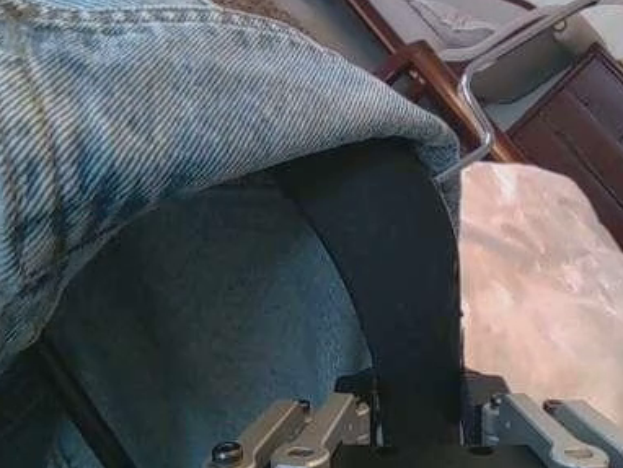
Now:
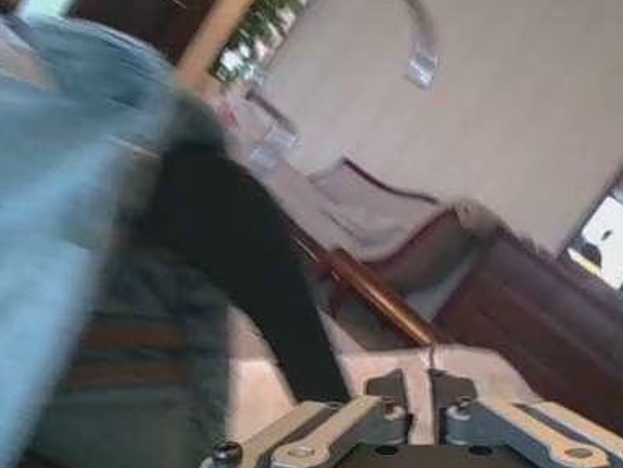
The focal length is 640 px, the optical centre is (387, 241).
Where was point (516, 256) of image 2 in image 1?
[606, 79]
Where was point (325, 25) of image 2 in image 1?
out of view
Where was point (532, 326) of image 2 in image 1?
[608, 157]
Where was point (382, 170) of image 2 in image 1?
out of view
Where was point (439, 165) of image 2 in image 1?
out of view
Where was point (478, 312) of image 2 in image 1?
[555, 133]
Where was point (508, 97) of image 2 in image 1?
out of view
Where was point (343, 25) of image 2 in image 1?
out of view
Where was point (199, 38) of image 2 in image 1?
out of view
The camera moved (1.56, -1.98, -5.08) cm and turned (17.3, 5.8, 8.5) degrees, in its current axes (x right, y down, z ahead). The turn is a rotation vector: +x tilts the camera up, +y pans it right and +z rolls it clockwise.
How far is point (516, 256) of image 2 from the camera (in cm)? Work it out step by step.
Match in image 1: (606, 79)
Lens distortion: small
Without the rotation = (606, 79) rotated by (-17.3, -5.8, -8.5) degrees = (519, 253)
Parallax in x = 519 − 516 = 3 px, too small to triangulate
Depth by eye ≈ 299.6 cm
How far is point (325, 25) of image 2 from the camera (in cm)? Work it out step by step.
Match in image 1: out of view, so can't triangulate
Depth by eye ≈ 414.0 cm
